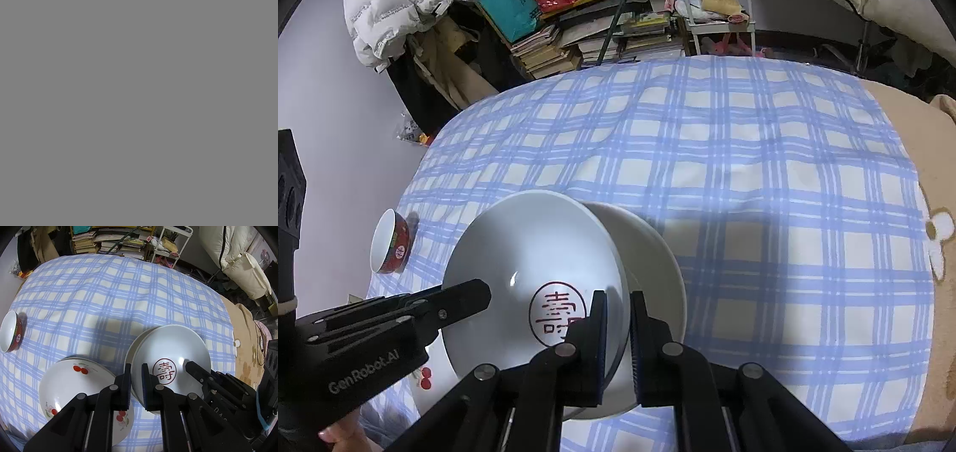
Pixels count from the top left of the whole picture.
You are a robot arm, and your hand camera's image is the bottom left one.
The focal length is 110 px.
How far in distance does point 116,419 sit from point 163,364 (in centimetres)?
13.8

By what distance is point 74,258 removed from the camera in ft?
0.85

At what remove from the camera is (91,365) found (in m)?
0.16

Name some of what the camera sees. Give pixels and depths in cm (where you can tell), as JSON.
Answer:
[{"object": "small red bowl", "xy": [12, 333]}, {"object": "plain white bowl", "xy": [137, 340]}, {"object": "beige blanket", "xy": [246, 347]}, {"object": "red seal character", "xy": [164, 371], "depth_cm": 15.2}, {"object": "blue plaid cloth", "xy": [112, 295], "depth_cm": 23.2}]

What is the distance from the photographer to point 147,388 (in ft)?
0.26

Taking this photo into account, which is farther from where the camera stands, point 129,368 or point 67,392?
point 67,392

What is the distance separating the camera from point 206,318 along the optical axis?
0.839 ft

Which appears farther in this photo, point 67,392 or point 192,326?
point 192,326

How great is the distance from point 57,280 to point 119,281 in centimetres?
19.7

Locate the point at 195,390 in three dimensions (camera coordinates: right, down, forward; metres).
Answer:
(0.089, 0.078, 0.133)

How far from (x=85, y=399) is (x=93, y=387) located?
12.1 cm

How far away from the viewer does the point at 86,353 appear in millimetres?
188

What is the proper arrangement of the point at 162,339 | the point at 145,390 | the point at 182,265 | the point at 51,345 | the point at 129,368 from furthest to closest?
the point at 182,265 → the point at 51,345 → the point at 162,339 → the point at 129,368 → the point at 145,390

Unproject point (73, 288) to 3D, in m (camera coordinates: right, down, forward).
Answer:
(-0.165, -0.131, 0.219)

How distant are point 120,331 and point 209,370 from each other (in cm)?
17.2

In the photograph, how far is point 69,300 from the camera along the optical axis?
8.10 inches

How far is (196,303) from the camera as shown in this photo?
27.6 centimetres

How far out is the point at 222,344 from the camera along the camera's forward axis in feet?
0.82
